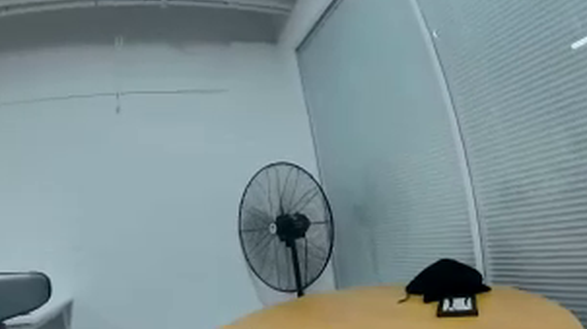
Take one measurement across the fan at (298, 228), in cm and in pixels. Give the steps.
Physical size ~ 54.2 cm
Opposite edges: (240, 228), (331, 228)
Size in pixels = 331 - 240 = 91 px
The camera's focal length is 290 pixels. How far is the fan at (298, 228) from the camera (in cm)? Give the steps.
Depth = focal length * physical size / size in pixels = 290 * 54.2 / 91 = 172.7 cm
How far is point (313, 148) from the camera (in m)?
2.068
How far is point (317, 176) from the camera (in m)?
2.047
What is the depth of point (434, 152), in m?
1.148
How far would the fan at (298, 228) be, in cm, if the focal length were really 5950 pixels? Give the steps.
Depth = focal length * physical size / size in pixels = 5950 * 54.2 / 91 = 3543.8 cm
